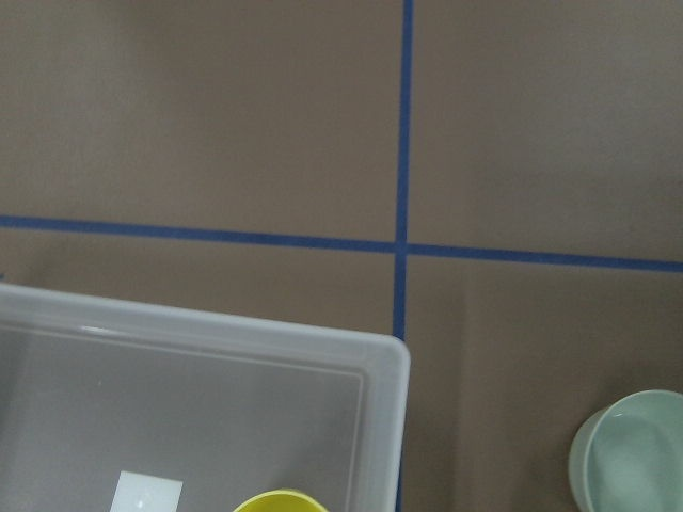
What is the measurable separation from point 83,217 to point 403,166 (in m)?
0.272

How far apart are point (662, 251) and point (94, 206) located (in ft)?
1.594

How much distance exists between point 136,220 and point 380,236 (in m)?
0.202

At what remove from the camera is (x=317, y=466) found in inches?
14.29

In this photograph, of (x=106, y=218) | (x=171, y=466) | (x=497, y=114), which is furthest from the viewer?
(x=497, y=114)

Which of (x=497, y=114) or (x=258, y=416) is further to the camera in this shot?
(x=497, y=114)

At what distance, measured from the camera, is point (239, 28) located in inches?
18.34

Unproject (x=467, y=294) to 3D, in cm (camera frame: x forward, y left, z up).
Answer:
(40.9, -10.4, -3.0)

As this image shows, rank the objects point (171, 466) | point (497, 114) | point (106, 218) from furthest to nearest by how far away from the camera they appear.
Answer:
point (497, 114) > point (106, 218) > point (171, 466)

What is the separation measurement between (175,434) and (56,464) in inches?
3.33

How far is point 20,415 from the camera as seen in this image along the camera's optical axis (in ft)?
1.179

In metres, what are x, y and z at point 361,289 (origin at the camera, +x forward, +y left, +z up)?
(0.405, -0.016, -0.025)

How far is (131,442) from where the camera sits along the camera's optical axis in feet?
1.180

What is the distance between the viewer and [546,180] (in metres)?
0.444

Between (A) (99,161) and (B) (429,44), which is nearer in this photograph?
(A) (99,161)

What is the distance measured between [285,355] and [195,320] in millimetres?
104

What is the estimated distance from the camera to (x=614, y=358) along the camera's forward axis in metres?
0.404

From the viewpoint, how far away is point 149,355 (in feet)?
1.237

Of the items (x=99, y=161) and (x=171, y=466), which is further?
(x=99, y=161)

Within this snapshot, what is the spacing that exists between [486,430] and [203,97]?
36.7cm

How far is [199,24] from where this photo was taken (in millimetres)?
464

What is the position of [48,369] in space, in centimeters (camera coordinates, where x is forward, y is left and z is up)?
(36.9, 21.9, -8.3)

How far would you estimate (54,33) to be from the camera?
1.481 feet
